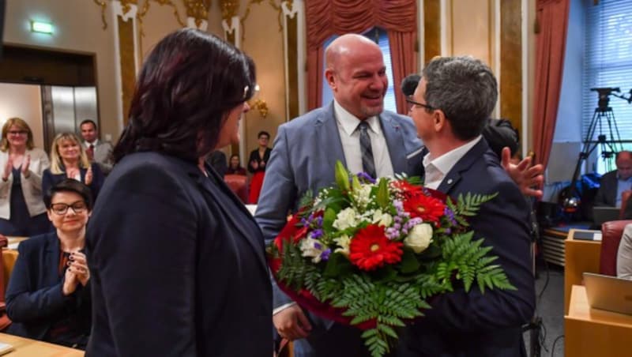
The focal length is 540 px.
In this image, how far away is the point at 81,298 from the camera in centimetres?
228

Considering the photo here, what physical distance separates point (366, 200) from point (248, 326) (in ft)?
1.26

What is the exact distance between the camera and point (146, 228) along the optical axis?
904mm

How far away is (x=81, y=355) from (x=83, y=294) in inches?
21.0

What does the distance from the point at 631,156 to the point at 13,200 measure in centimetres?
595

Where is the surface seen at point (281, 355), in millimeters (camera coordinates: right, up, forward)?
(-160, -822, 2521)

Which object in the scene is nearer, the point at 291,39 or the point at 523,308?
the point at 523,308

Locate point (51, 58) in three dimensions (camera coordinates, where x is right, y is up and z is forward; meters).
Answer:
(-3.82, 1.73, 7.83)

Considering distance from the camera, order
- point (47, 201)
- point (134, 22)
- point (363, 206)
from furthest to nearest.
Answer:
point (134, 22) → point (47, 201) → point (363, 206)

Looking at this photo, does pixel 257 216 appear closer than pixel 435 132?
No

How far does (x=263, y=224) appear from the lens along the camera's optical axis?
1.81m

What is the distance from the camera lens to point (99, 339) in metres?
1.03

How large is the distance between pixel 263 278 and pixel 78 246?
1.65m

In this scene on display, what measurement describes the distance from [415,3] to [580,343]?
5.75 meters

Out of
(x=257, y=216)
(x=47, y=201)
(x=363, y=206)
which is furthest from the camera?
(x=47, y=201)

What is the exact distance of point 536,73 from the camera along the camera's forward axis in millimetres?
6324

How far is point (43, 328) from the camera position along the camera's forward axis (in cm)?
230

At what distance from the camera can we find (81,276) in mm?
2254

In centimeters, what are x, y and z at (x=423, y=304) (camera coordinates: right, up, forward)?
(22, -26, 111)

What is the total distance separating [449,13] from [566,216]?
2885 millimetres

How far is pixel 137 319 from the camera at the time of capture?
2.97ft

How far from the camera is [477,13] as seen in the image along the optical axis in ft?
21.9

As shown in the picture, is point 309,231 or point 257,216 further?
point 257,216
